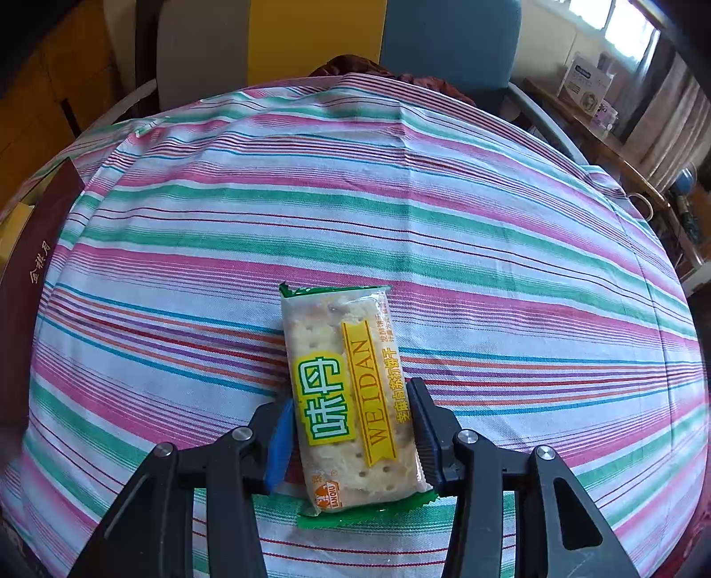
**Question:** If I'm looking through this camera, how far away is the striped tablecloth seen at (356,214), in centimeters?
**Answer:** 17.0 centimeters.

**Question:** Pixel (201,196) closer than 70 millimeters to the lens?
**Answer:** No.

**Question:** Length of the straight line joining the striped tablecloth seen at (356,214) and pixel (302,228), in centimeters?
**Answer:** 3.6 centimeters.

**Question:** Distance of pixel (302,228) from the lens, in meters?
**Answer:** 0.162 meters.

